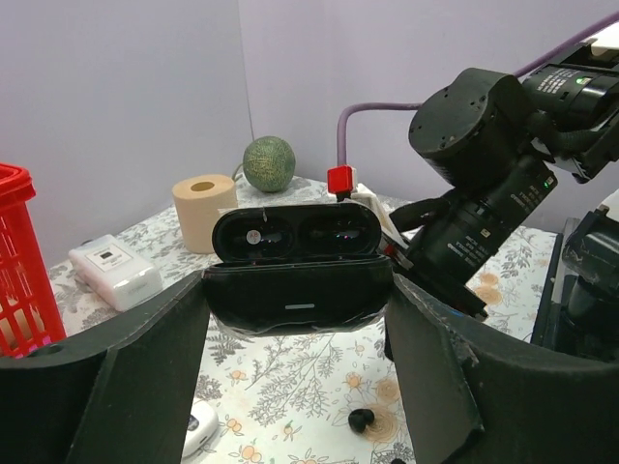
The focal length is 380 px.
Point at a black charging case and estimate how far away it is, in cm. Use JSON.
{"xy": [302, 270], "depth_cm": 12.8}
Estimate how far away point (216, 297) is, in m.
0.129
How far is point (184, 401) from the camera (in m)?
0.117
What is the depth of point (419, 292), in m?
0.120
